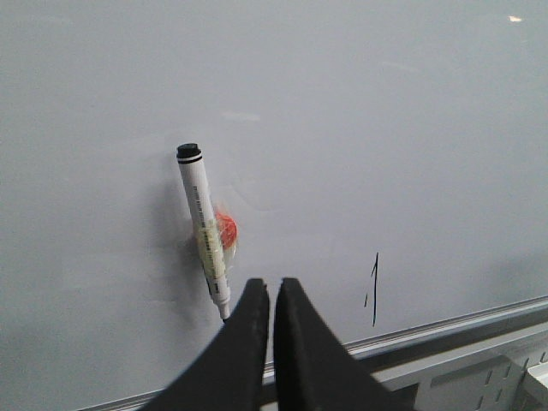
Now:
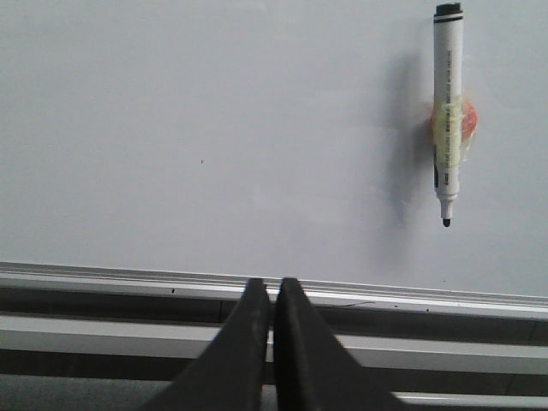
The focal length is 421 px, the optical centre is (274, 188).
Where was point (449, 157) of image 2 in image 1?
[215, 271]
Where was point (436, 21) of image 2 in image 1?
[179, 162]
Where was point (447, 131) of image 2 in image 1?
[208, 250]
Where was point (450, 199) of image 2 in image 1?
[224, 303]
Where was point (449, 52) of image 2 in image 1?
[196, 187]
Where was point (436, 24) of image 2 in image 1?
[180, 164]
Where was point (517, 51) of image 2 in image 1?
[258, 170]
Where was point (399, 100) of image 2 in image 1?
[163, 224]
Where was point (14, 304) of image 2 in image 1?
out of view
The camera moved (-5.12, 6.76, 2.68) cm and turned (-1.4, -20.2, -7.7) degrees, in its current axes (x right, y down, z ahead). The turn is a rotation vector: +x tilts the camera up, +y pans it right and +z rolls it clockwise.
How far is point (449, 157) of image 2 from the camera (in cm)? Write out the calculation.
Match in image 1: (215, 271)
Lens distortion: small
Without the rotation = (215, 271) rotated by (1.4, 20.2, 7.7) degrees = (355, 262)
Parallax in y = 262 - 157 = 105 px
Pixels from centre = 262 - 188 = 74 px
Depth = (focal length * move down - pixels from centre * move ahead) / parallax = (421 * 6.76 - 74 * 2.68) / 105 = (2845.96 - 198.32) / 105 = 2647.64 / 105 = 25.2 cm
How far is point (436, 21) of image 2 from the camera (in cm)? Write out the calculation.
Match in image 1: (179, 162)
Lens distortion: small
Without the rotation = (179, 162) rotated by (1.4, 20.2, 7.7) degrees = (334, 150)
Parallax in y = 150 - 21 = 129 px
Pixels from centre = 150 - 188 = -38 px
Depth = (focal length * move down - pixels from centre * move ahead) / parallax = (421 * 6.76 - (-38) * 2.68) / 129 = (2845.96 - (-101.84)) / 129 = 2947.8 / 129 = 22.9 cm
